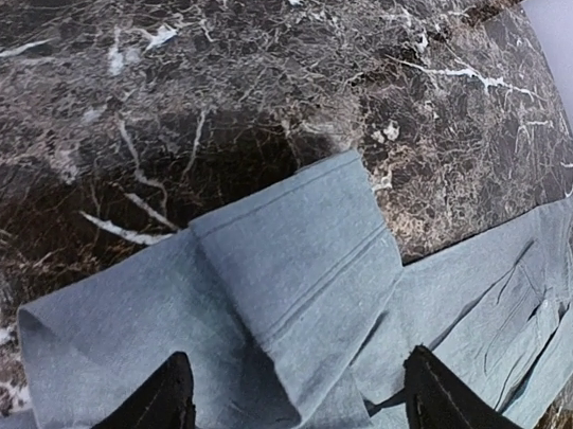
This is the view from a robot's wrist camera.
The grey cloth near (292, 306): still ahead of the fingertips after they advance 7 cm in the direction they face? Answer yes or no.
no
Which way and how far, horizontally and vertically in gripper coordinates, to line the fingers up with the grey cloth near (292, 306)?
left by 0.2 cm / down by 2.4 cm
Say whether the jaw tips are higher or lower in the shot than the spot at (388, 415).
higher
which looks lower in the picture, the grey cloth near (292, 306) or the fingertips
the fingertips
